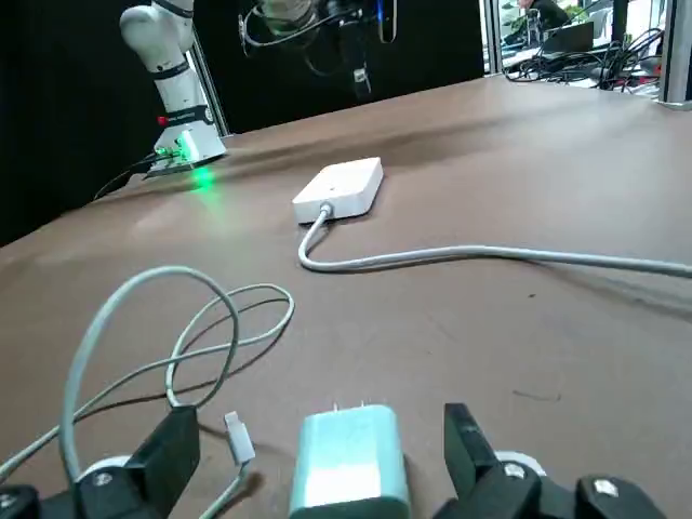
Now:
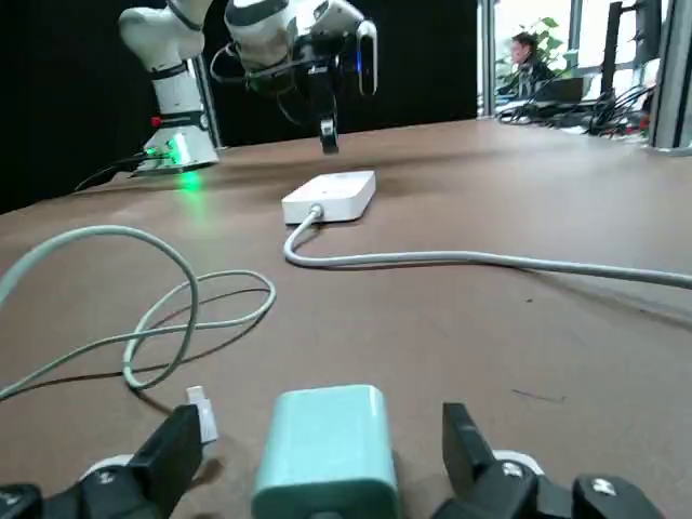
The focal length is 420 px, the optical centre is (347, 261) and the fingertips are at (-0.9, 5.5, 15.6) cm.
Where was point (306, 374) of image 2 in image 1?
[327, 389]
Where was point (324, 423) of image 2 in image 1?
[343, 446]
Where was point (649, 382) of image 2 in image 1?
[643, 377]
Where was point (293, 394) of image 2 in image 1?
[315, 417]
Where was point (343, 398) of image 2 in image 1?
[359, 419]
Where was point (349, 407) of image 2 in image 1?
[364, 428]
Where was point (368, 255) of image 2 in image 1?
[378, 257]
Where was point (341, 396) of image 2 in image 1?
[357, 417]
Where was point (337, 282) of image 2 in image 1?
[351, 287]
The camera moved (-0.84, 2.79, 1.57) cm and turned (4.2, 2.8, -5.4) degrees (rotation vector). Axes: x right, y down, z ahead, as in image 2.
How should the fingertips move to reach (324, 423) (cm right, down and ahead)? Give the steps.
Match in image 1: (343, 446)
Lens distortion: small
With the camera's turn undone = (343, 446) rotated by (-4.2, -2.8, 5.4) degrees = (302, 482)
Parallax in y = 482 - 423 = 59 px
Pixels from centre = 482 - 261 = 221 px
Depth = (focal length × move down - pixels from centre × move ahead) / parallax = (420 × 2.79 - 221 × 1.57) / 59 = (1171.8 - 346.97) / 59 = 824.83 / 59 = 14.0 cm
Right of the camera = (x - centre x) × depth / focal length = (324 - 347) × 14.0 / 420 = -0.8 cm
Down from the camera = (y - centre y) × depth / focal length = (423 - 261) × 14.0 / 420 = 5.4 cm
From the fingertips = (right, down, depth) - fingertips = (-0.8, 5.4, 14.0) - (-0.9, 5.5, 15.6) = (0.1, -0.1, -1.6) cm
Would closing now pinch that exact spot? yes
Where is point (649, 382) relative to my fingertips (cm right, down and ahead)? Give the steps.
Match in image 1: (643, 377)
Lens distortion: small
With the camera's turn undone = (643, 377) rotated by (-4.2, -2.8, 5.4) degrees = (607, 433)
Parallax in y = 433 - 382 = 51 px
Pixels from centre = 433 - 261 = 172 px
Depth = (focal length × move down - pixels from centre × move ahead) / parallax = (420 × 2.79 - 172 × 1.57) / 51 = (1171.8 - 270.04) / 51 = 901.76 / 51 = 17.7 cm
Right of the camera = (x - centre x) × depth / focal length = (649 - 347) × 17.7 / 420 = 12.7 cm
Down from the camera = (y - centre y) × depth / focal length = (382 - 261) × 17.7 / 420 = 5.1 cm
From the fingertips = (right, down, depth) - fingertips = (12.7, 5.1, 17.7) - (-0.9, 5.5, 15.6) = (13.6, -0.4, 2.1) cm
Would closing now pinch that exact spot? no
